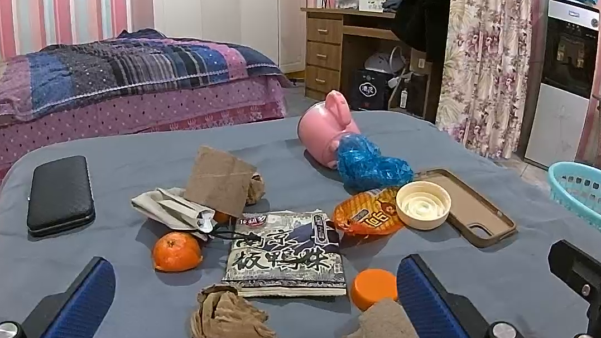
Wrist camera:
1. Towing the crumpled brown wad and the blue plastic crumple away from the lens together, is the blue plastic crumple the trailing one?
No
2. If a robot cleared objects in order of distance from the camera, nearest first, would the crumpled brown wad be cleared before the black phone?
Yes
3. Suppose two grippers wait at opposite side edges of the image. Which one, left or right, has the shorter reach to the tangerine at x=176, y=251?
Left
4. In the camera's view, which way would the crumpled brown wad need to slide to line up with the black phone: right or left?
Left
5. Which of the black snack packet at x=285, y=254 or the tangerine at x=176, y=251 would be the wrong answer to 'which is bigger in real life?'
The tangerine
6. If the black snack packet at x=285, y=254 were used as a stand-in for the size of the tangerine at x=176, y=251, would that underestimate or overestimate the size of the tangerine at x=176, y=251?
Overestimate
